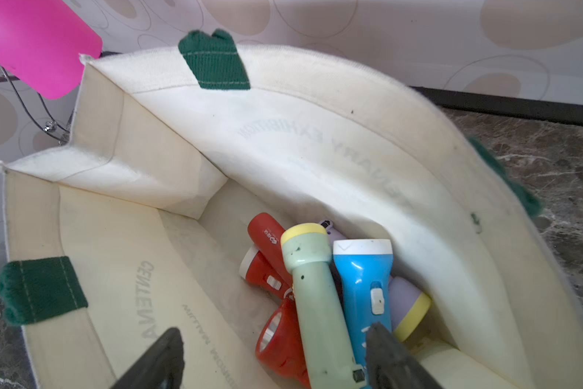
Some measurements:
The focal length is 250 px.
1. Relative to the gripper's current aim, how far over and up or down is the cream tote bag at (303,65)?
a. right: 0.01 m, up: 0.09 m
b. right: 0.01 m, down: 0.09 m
a
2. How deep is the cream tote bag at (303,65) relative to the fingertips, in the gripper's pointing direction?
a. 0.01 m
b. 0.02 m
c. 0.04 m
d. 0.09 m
d
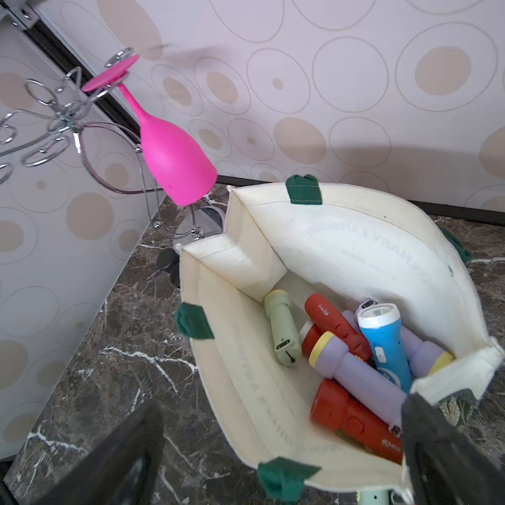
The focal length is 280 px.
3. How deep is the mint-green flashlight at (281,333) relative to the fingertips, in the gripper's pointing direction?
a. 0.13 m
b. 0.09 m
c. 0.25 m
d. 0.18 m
c
